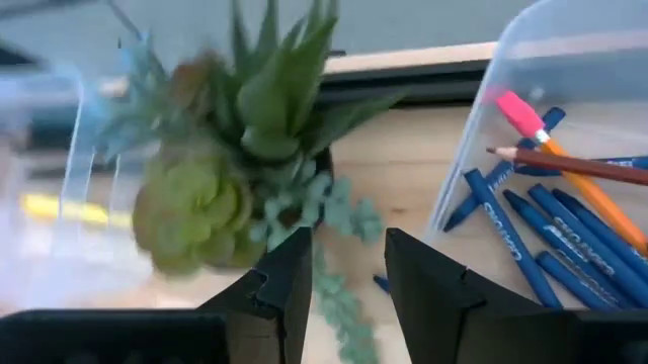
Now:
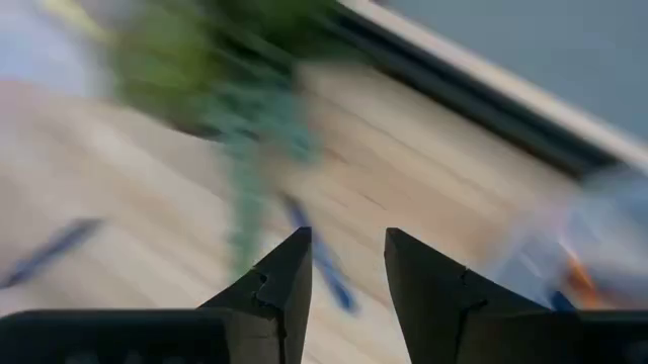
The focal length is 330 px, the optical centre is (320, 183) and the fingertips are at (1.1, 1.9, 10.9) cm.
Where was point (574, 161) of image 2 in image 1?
out of view
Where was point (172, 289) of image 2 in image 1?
out of view
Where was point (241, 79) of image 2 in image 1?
[273, 193]
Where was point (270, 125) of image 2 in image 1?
[324, 218]
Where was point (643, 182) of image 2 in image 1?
out of view
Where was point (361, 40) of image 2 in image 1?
[358, 92]
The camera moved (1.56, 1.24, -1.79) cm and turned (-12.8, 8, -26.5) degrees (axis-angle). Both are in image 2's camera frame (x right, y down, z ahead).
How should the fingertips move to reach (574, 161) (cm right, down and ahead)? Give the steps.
Match in image 1: out of view, so can't triangulate
Depth by eye: about 20.3 cm
Right of the camera: about 15.8 cm
Down from the camera: about -1.4 cm
Offset = (right, down, depth) - fingertips = (15.8, -1.4, 20.3) - (1.1, 1.9, 10.9) = (14.7, -3.3, 9.4) cm
Would closing now pinch that exact spot? no
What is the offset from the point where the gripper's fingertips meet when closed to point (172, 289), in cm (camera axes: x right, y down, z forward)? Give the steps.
Match in image 1: out of view, so can't triangulate
Depth by eye: about 22.8 cm
Right of the camera = (x - centre x) * depth / focal length = (172 - 320) * 22.8 / 330 = -10.2 cm
Down from the camera = (y - centre y) * depth / focal length = (289 - 183) * 22.8 / 330 = 7.3 cm
Offset = (right, down, depth) - fingertips = (-10.2, 7.3, 22.8) - (1.1, 1.9, 10.9) = (-11.3, 5.4, 11.9) cm
Would closing now pinch that exact spot? no
